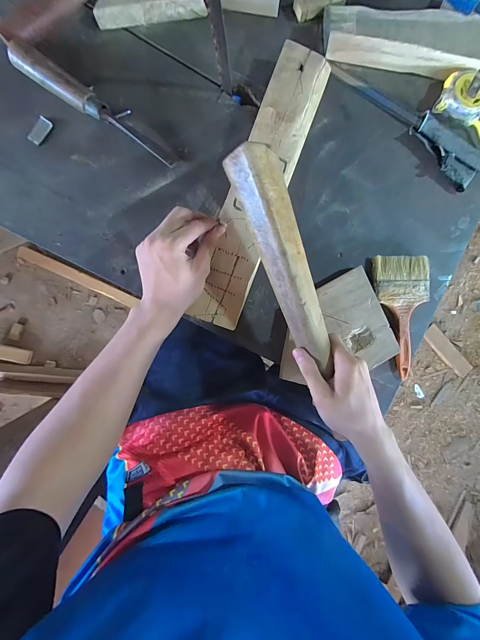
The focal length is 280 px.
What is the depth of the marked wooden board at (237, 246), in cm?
38.6
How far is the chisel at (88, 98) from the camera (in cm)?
36.0
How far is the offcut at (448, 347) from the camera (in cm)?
131.1
